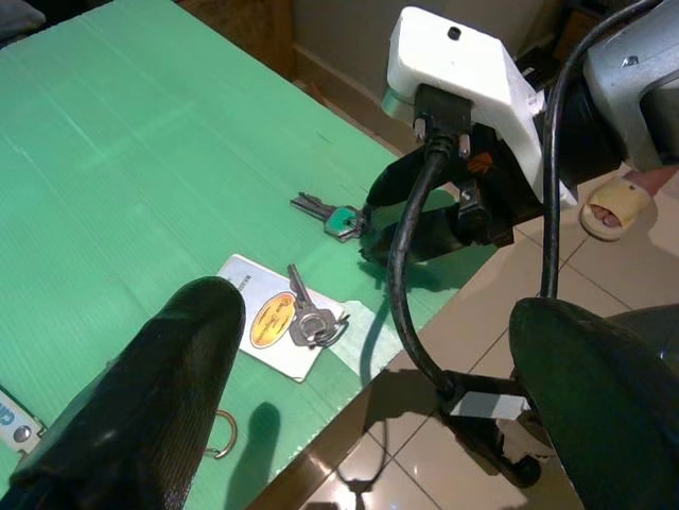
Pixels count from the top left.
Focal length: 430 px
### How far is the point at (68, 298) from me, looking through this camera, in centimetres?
26.2 cm

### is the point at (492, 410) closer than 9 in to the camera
yep

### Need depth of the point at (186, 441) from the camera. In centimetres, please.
7.2 cm

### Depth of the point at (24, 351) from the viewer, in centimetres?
24.5 cm

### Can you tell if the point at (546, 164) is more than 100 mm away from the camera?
yep

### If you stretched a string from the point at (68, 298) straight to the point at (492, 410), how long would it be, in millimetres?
249 mm

